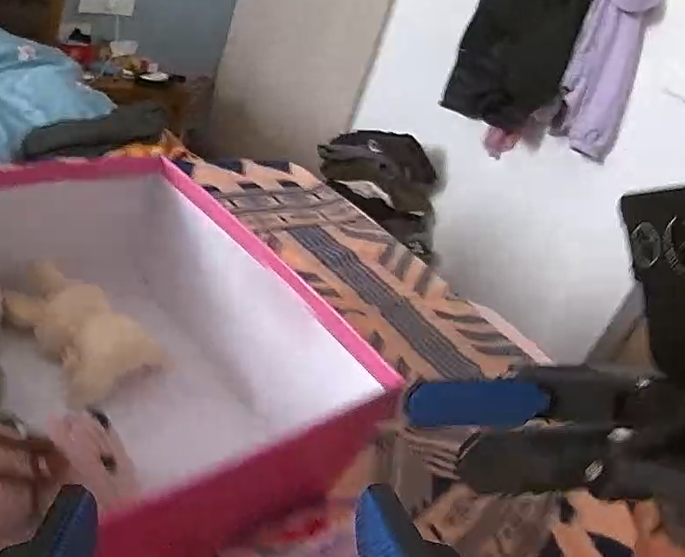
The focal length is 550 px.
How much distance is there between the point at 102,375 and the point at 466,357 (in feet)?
1.137

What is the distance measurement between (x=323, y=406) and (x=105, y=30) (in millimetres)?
2215

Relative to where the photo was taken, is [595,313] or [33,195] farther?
[595,313]

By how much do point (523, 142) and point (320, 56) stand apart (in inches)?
35.38

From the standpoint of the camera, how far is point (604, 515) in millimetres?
399

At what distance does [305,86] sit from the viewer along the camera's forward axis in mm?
2125

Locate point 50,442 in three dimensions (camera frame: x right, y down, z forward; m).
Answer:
(-0.125, 0.070, 0.204)

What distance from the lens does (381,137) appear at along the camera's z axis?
5.601ft

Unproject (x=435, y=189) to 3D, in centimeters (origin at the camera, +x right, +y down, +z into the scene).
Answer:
(32.3, -30.6, 183.4)

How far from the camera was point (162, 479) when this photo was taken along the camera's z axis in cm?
27.3

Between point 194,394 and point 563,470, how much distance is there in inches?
9.93

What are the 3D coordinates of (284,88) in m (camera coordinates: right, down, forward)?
(-0.214, -0.804, 2.197)

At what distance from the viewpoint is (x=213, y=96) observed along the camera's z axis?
2.506 meters

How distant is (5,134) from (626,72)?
4.927 ft

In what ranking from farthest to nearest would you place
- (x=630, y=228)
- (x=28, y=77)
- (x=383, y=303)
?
(x=28, y=77) > (x=383, y=303) > (x=630, y=228)

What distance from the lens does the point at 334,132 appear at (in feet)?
6.815

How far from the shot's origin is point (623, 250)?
1.424 m

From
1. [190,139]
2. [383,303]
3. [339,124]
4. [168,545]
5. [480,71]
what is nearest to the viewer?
[168,545]

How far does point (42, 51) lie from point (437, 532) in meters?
1.673

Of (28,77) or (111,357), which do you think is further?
(28,77)

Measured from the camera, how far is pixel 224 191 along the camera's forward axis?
2.008 ft

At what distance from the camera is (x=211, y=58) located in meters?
2.386

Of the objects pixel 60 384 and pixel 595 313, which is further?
pixel 595 313
